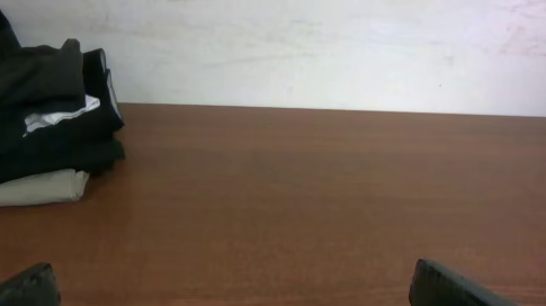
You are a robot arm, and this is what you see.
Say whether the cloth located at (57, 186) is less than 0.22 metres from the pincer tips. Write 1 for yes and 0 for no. 0
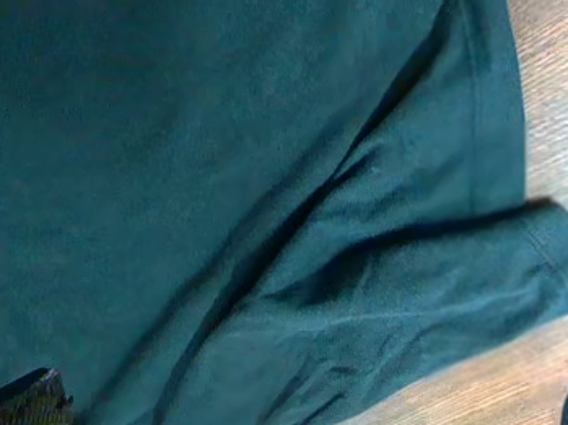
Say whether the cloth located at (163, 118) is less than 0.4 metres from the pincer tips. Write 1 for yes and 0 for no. 1
